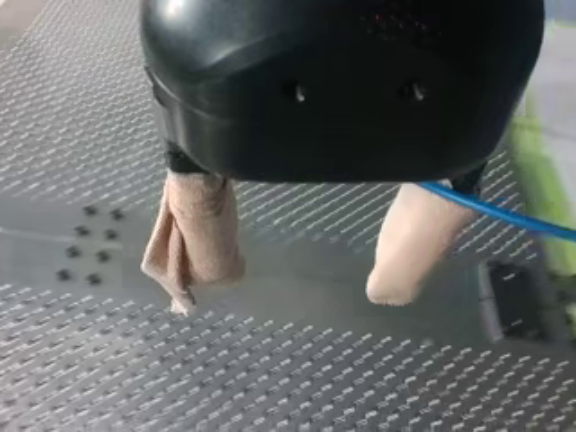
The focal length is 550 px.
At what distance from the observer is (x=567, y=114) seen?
87.4 centimetres

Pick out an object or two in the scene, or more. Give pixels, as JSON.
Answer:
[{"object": "cable", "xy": [540, 224]}]

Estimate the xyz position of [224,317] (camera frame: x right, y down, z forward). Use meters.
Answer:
(-0.065, 0.103, 0.550)

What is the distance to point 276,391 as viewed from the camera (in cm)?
50.4

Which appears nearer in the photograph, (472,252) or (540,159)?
(472,252)

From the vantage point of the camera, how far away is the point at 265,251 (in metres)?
0.614

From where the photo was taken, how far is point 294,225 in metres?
0.645

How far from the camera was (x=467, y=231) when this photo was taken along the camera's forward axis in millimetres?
673

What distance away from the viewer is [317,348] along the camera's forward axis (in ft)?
1.771

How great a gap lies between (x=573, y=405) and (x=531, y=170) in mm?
346

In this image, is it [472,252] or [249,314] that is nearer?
[249,314]

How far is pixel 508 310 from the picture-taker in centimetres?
59.7

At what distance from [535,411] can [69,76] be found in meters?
0.710

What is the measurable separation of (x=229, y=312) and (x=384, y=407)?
176mm

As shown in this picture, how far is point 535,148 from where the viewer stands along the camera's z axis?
0.799 m

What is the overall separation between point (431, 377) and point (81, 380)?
32.9 cm

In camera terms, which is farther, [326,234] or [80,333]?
[326,234]

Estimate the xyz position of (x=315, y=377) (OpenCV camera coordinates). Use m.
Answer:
(0.027, 0.154, 0.519)
